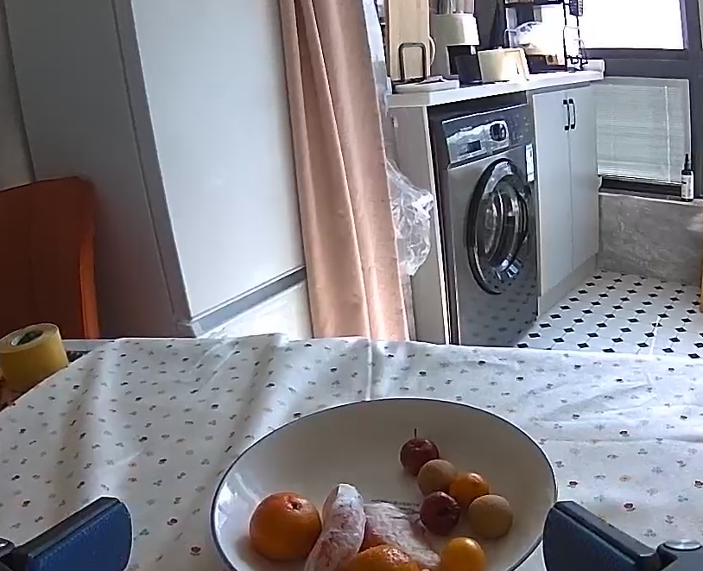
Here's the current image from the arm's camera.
white bowl position in the image = <315, 448>
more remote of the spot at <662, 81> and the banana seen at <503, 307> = not in the image
